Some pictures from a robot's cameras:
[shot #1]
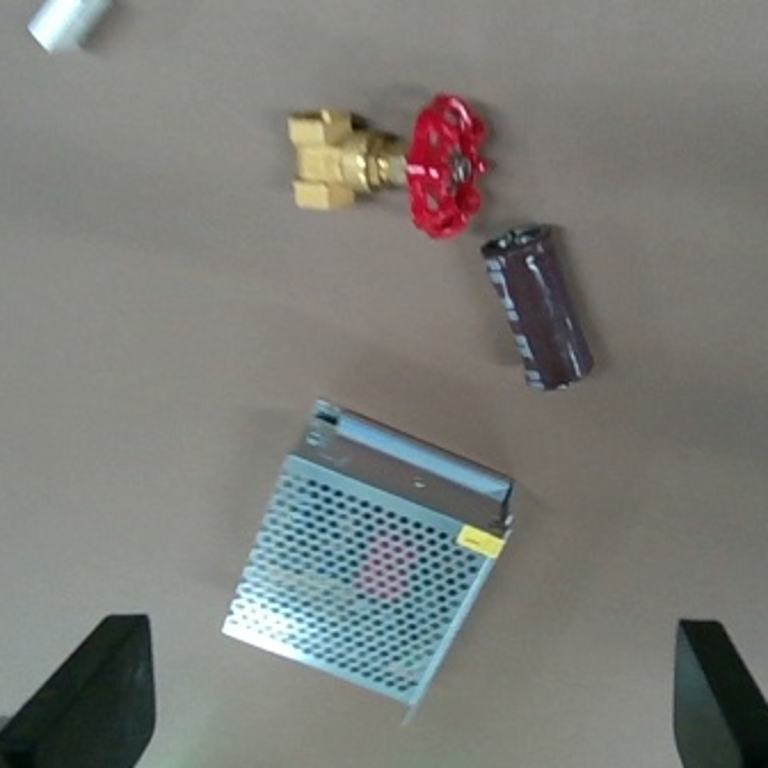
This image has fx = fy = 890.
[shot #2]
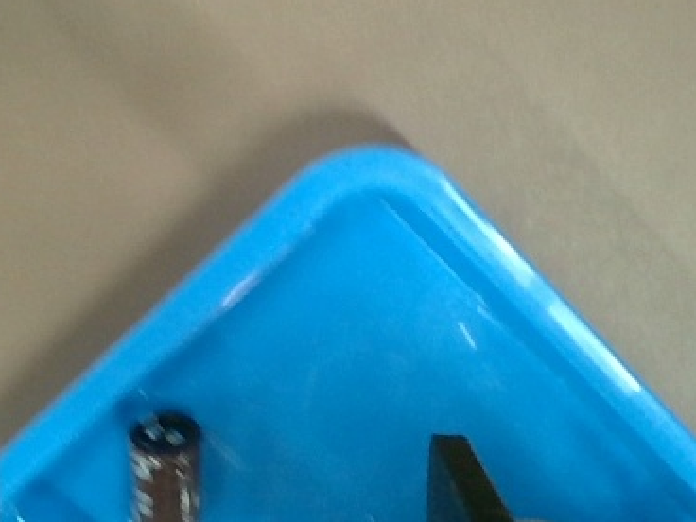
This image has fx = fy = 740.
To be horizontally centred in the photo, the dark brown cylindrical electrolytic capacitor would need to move right.
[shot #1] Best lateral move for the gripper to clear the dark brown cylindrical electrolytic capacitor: left.
